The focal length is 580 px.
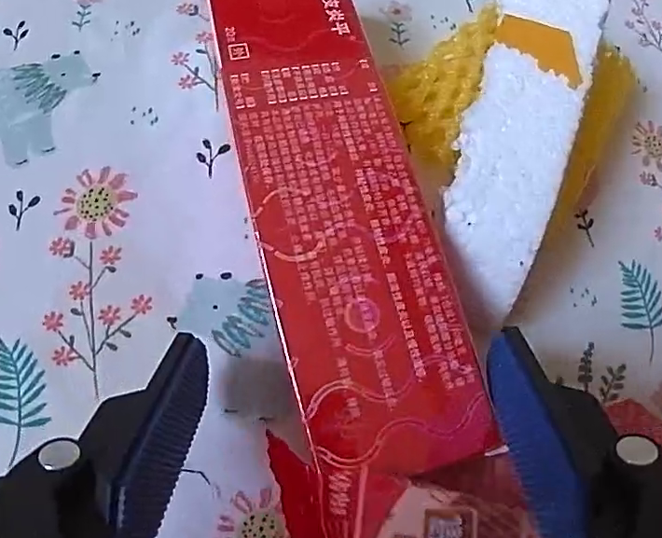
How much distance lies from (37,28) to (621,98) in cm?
19.1

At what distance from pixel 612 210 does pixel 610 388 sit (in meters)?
0.056

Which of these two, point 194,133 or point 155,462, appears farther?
point 194,133

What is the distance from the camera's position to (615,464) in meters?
0.073

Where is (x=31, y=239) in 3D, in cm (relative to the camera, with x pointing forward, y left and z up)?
(13.9, 8.0, 0.6)

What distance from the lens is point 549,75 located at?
134 millimetres

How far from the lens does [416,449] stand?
110mm

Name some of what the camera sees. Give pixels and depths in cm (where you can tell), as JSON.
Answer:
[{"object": "long red cardboard box", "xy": [347, 208], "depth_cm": 12.3}, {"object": "yellow foam net sleeve", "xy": [440, 87]}]

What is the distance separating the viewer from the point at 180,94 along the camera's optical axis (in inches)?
6.20

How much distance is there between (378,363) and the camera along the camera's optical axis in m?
0.115

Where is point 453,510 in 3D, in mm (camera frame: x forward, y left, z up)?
(101, -23, -47)

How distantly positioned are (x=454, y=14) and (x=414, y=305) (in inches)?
4.54

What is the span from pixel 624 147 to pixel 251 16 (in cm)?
12.9

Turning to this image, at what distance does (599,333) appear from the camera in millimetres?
152

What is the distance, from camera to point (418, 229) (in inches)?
4.88

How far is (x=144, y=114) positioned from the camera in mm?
154

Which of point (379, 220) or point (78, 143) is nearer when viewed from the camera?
point (379, 220)
